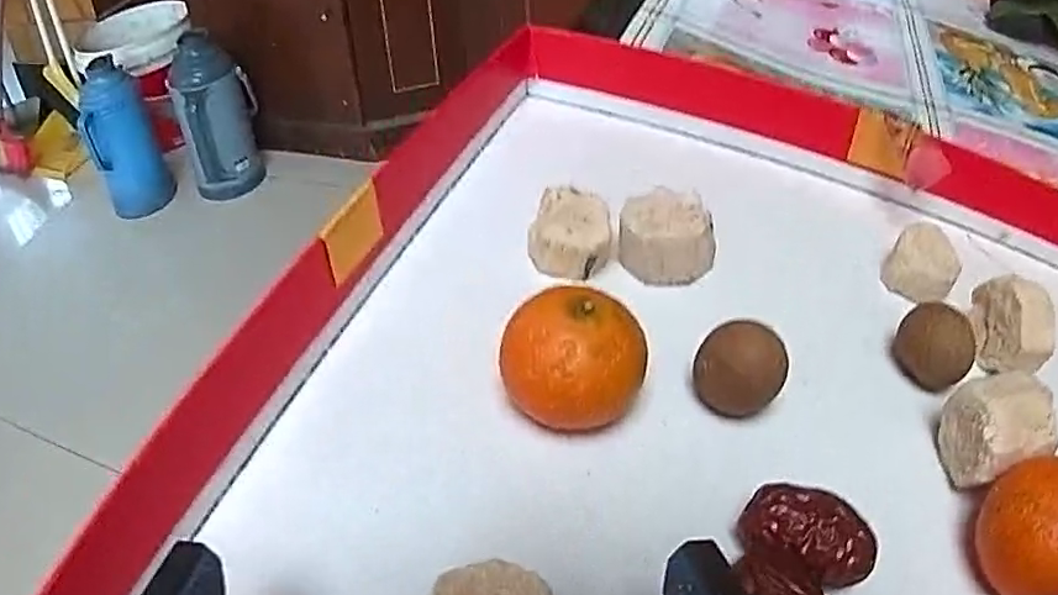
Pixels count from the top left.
Prompt: How wide is the orange at (x=574, y=346) where the fingers would close on it? Reply in plain English.
Response: The real width of the orange at (x=574, y=346) is roughly 3.2cm.

Prompt: camera to the brown round fruit at (x=740, y=363) distance pls
Reply in plain English.
Response: Measured from the camera, the brown round fruit at (x=740, y=363) is 16.1cm away.

